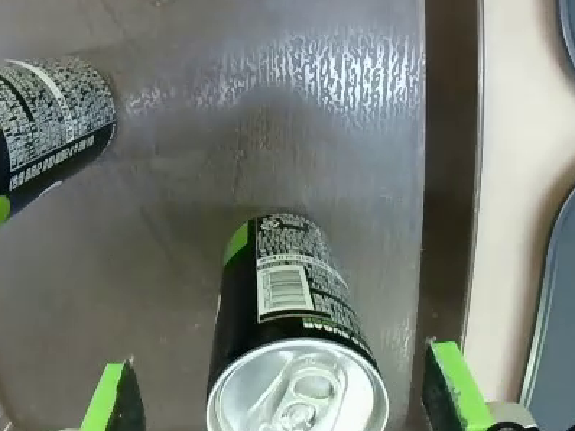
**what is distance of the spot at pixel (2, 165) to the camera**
122 millimeters

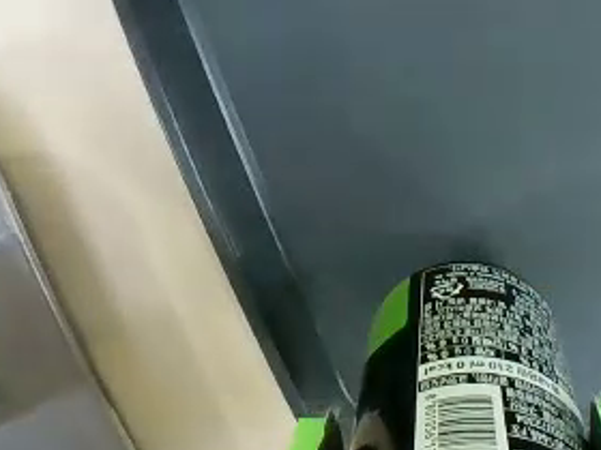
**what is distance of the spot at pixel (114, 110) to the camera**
223 millimeters

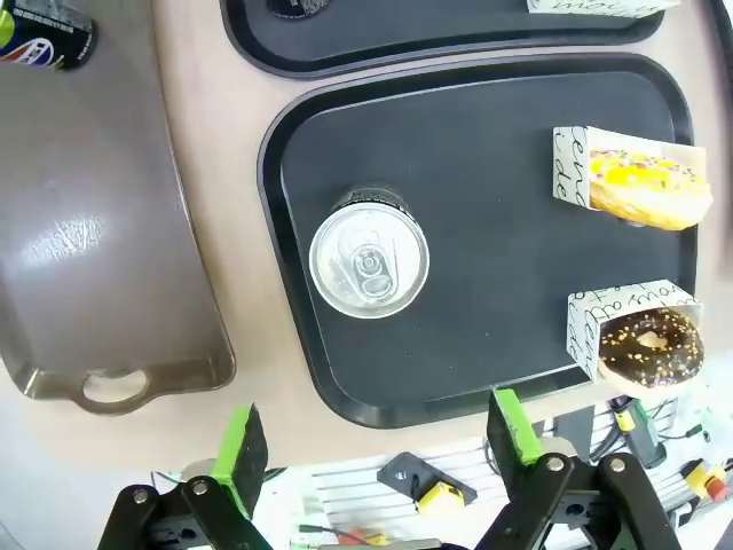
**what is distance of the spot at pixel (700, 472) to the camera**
579 millimeters

